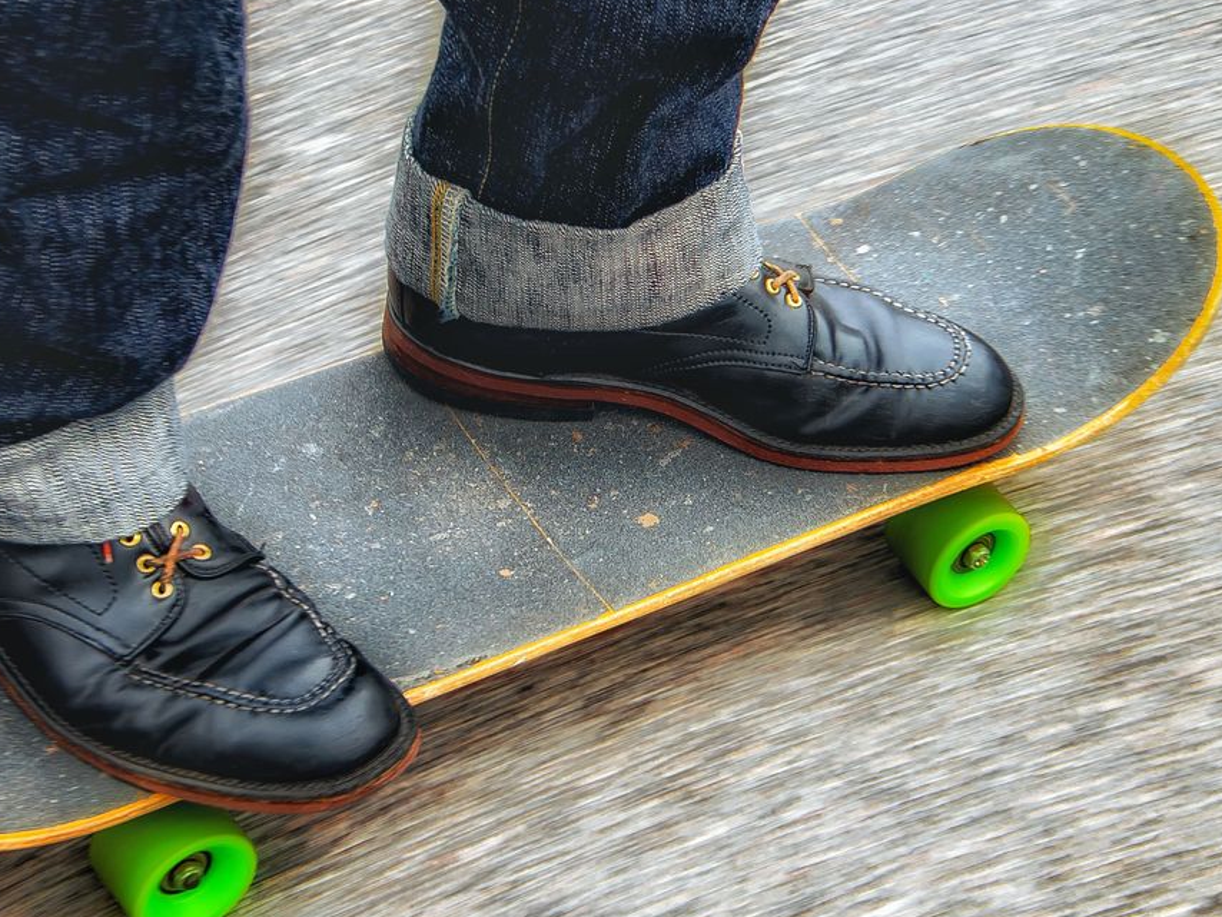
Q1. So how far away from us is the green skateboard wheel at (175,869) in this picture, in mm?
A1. 1223

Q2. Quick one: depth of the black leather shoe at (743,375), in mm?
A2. 1308

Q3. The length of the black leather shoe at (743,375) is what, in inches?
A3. 11.3

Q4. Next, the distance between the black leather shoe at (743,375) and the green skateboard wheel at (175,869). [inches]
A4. 13.1

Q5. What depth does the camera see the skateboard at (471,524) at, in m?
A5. 1.297

